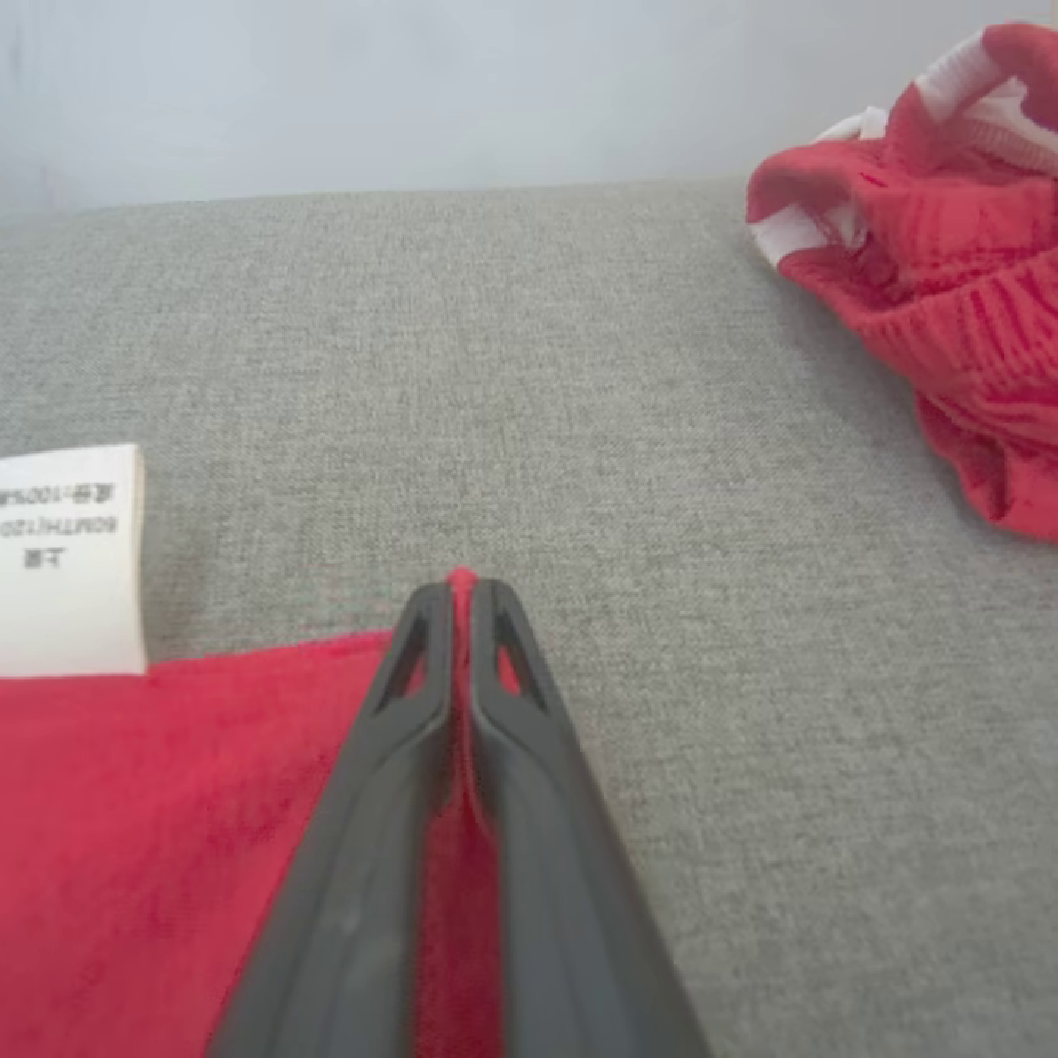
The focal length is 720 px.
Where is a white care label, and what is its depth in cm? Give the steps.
Pixel: (46, 545)
Edges: (42, 453), (46, 676)
Size in pixels = sqrt((46 - 42)^2 + (676 - 453)^2) = 223 px
Actual size ≈ 3.2 cm
Distance = focal length * actual size / size in pixels = 720 * 3.2 / 223 = 10.3 cm
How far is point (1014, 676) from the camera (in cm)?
11.5
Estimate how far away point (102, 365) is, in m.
0.160
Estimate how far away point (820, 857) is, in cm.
9.8
